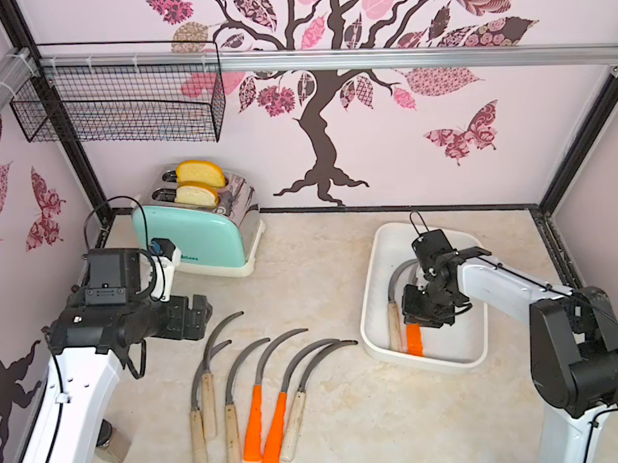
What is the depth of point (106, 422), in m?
0.79
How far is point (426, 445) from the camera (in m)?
0.86
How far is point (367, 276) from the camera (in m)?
1.01
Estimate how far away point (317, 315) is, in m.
1.04
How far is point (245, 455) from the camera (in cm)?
83.1
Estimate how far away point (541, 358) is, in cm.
55.5
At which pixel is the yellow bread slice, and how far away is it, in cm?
(218, 178), 103.4 cm
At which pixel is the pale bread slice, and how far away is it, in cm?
(194, 194), 99.7 cm
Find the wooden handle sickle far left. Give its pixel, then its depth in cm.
(201, 455), 83.1 cm
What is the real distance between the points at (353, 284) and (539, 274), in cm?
44.6
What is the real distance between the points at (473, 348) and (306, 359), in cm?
34.7
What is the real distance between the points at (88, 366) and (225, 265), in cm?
60.9
